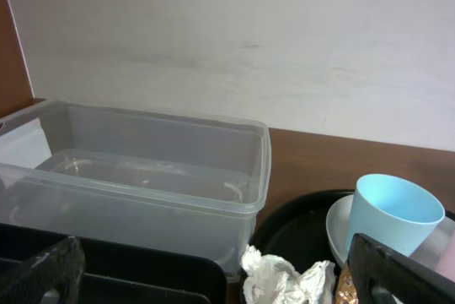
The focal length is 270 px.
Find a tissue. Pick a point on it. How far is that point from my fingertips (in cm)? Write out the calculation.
Where the fingertips would meet: pixel (216, 249), depth ≈ 9.5 cm
Tissue: pixel (275, 285), depth ≈ 22.6 cm
Forward = object depth - fingertip depth = 22.6 - 9.5 = 13.1 cm
Right of the fingertips ≈ 4.7 cm
Down from the fingertips ≈ 7.7 cm
Total distance = sqrt(forward^2 + right^2 + down^2) = sqrt(13.1^2 + 4.7^2 + 7.7^2) = 15.9 cm
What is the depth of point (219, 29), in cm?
54.5
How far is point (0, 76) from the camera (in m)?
0.588
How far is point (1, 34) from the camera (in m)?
0.577
